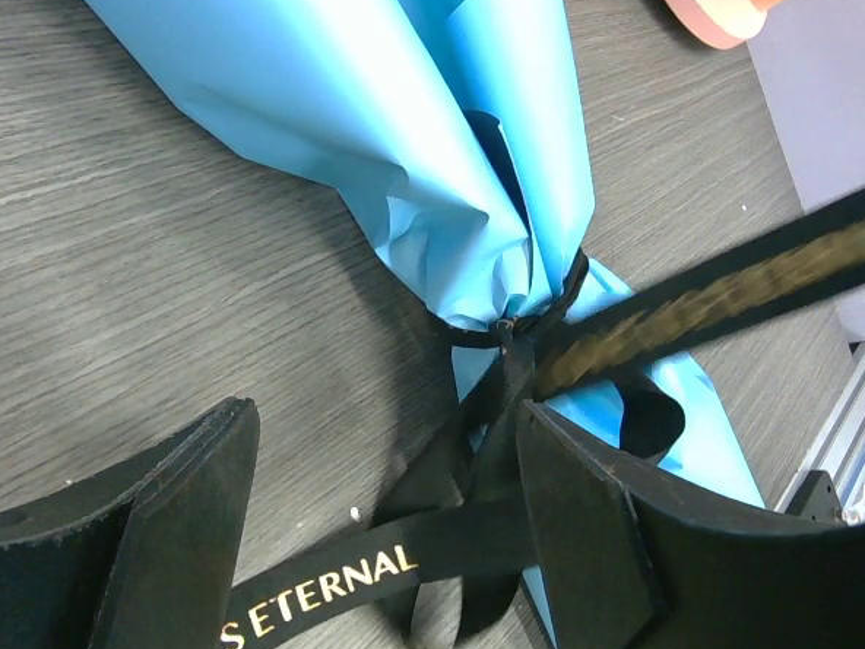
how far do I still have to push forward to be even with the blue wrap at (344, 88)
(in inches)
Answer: 2.3
